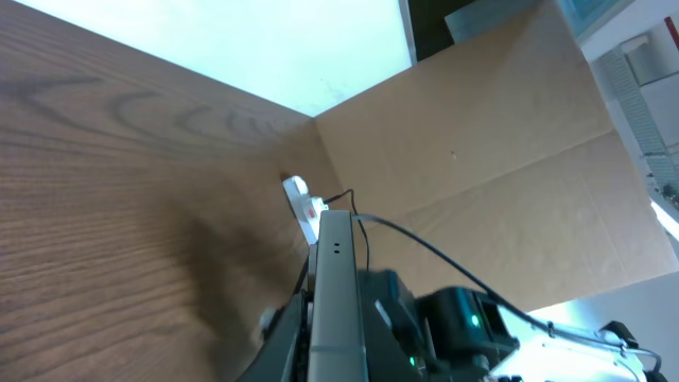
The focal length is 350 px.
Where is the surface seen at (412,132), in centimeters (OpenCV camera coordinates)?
(21.6, -18.4, 106.7)

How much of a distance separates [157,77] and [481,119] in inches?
33.47

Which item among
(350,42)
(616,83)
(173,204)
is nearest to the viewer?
(173,204)

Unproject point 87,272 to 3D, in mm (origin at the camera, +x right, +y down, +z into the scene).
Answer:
(-215, 68, 288)

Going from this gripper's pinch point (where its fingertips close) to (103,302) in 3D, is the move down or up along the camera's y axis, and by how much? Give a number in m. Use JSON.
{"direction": "down", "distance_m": 0.061}

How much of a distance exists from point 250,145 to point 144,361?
437 millimetres

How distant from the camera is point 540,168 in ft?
3.19

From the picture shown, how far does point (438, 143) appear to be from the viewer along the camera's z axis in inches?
41.24

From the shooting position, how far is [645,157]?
292.5 centimetres

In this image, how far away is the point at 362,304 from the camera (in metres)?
0.09

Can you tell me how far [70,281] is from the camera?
0.896 feet

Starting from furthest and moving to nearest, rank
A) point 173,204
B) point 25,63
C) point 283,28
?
point 283,28, point 173,204, point 25,63

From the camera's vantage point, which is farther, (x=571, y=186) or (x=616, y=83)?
(x=616, y=83)

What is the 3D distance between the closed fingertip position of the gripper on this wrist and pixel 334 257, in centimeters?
1.6

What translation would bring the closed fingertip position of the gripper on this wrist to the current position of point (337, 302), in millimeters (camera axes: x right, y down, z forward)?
(0, -6, -10)

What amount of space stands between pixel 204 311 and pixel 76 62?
0.30m

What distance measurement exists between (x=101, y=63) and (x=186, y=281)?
0.887 ft

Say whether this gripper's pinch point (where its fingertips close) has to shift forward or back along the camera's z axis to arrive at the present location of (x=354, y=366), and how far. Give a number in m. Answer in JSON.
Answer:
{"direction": "back", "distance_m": 0.026}

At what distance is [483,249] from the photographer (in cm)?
103.4

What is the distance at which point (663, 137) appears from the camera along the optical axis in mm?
2709

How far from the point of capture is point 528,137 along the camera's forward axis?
0.98 metres

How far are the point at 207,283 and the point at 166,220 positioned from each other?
0.09 meters

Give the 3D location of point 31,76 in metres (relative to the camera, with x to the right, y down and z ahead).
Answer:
(-0.283, -0.104, 0.311)

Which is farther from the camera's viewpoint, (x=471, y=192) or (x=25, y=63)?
(x=471, y=192)

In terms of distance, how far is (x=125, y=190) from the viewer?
0.36 m

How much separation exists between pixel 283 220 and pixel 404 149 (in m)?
0.54

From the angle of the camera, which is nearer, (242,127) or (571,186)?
(242,127)
